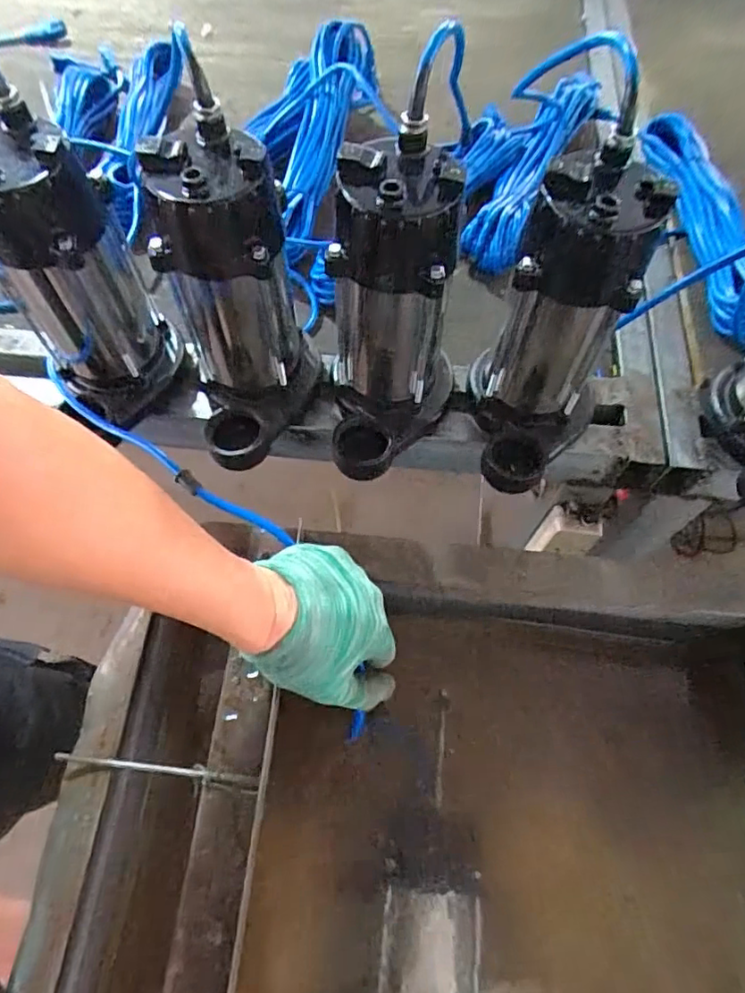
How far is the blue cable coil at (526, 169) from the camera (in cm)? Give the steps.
Edge pixels: (581, 72), (474, 270)
Physical size: about 28.1 cm
Size in the image = sqrt((581 - 474)^2 + (270 - 72)^2) = 225 px
Focal length: about 580 px
Depth = focal length * physical size / size in the image = 580 * 28.1 / 225 = 72.4 cm
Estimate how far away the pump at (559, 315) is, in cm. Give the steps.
Edge pixels: (627, 139), (493, 488)
Physical size: about 30.4 cm
Size in the image = sqrt((627 - 493)^2 + (488 - 139)^2) = 374 px
Depth = focal length * physical size / size in the image = 580 * 30.4 / 374 = 47.1 cm
